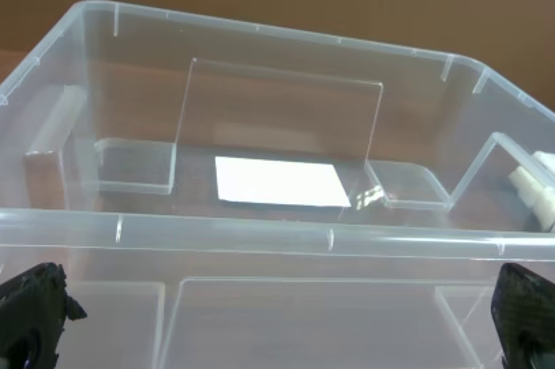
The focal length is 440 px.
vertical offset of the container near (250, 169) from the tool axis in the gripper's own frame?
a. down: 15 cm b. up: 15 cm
a

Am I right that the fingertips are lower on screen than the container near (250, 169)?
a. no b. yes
b

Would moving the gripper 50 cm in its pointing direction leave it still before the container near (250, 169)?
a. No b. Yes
a

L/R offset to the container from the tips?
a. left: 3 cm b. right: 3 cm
a

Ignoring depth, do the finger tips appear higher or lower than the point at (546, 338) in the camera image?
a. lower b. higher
b

